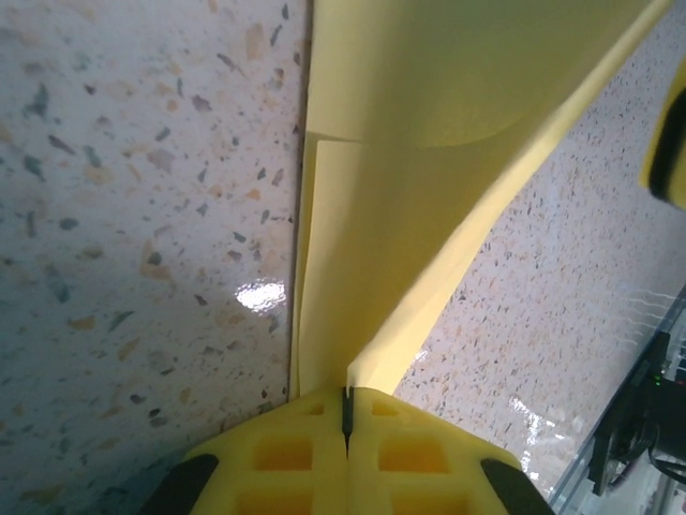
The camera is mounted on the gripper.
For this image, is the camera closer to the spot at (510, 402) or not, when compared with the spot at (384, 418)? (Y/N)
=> N
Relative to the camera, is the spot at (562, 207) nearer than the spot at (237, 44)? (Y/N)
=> N
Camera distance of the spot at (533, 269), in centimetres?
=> 16.1
